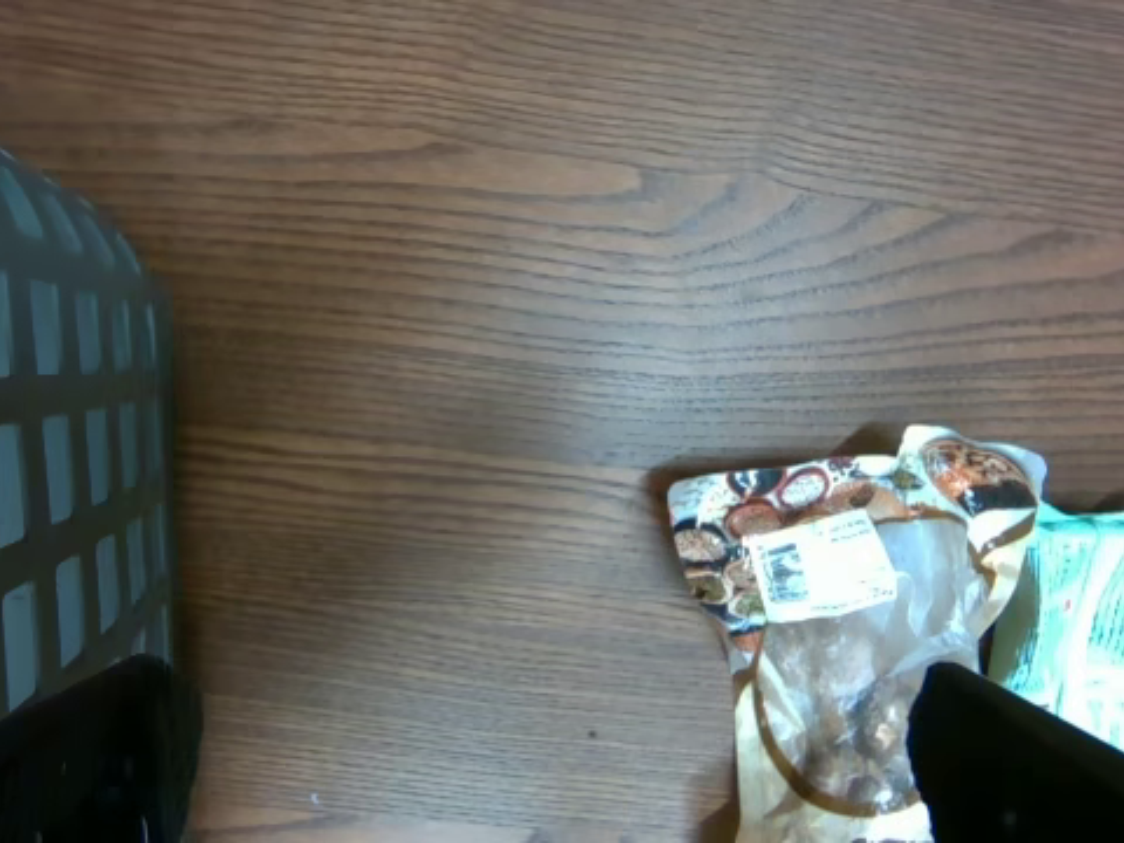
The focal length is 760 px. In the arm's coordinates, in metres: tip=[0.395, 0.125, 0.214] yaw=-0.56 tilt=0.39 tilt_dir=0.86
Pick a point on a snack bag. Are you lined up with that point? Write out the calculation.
Snack bag: at (846, 551)
Spot straight below the gripper: (514, 468)
Gap right in the image ≈ 0.125 m
Gap up in the image ≈ -0.026 m
Image right, in the arm's axes = (cos(yaw), sin(yaw)) = (cos(-0.56), sin(-0.56)) = (0.847, -0.531)
Image up, in the arm's axes = (-sin(yaw), cos(yaw)) = (0.531, 0.847)
Move = gap right × image right + gap up × image up = 0.125 × (0.847, -0.531) + (-0.026) × (0.531, 0.847) = (0.092, -0.088) m
Goal = tip + move = (0.395, 0.125) + (0.092, -0.088) = (0.487, 0.037) m
Length of the move = √(0.092² + (-0.088)²) = 0.127 m
Lined up (within 0.02 m)? 0.127 ≥ 0.02, so no
